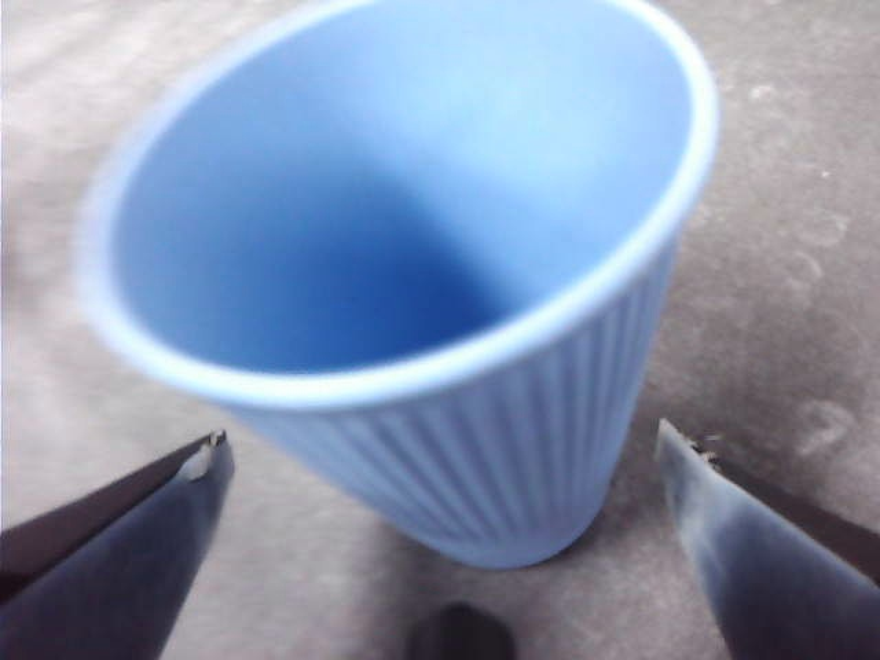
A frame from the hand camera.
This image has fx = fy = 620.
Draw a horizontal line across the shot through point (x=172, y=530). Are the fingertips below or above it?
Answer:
above
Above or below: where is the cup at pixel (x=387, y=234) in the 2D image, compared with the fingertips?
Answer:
above
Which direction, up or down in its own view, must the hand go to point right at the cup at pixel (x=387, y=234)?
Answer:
up
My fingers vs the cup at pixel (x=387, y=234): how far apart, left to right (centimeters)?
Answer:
left by 1.4
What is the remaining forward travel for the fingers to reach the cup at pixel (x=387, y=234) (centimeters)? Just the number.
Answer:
1.8
